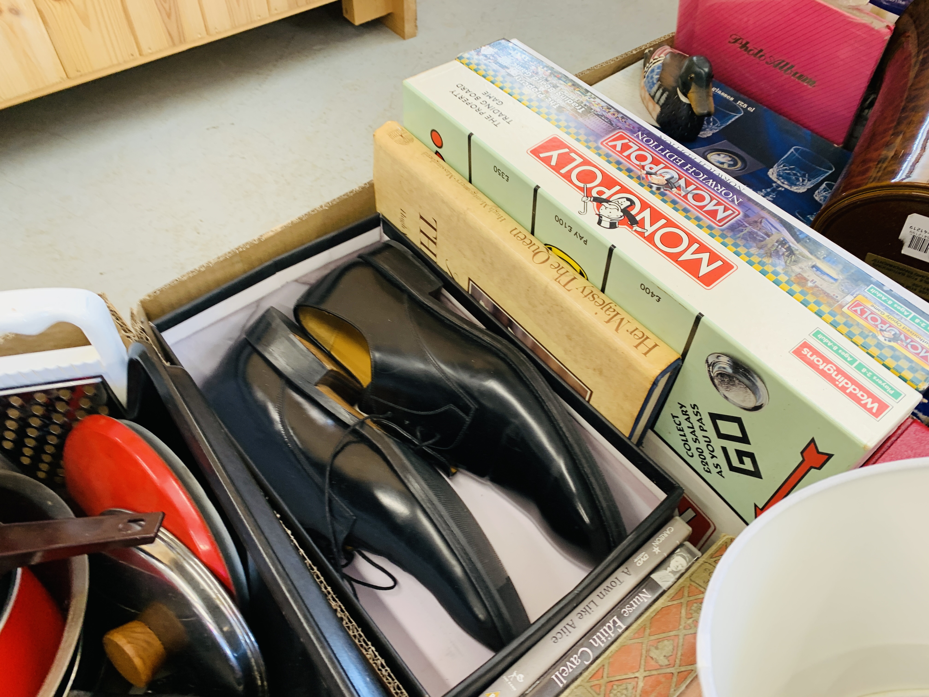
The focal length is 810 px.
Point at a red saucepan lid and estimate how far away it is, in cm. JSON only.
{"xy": [135, 485], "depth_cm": 52.5}
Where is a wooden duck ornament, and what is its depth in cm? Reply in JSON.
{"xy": [676, 91], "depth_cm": 77.8}
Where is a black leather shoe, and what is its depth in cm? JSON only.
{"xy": [358, 476], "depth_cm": 60.7}
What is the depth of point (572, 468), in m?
0.618
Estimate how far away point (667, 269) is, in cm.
56.0
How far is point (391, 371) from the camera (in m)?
0.651
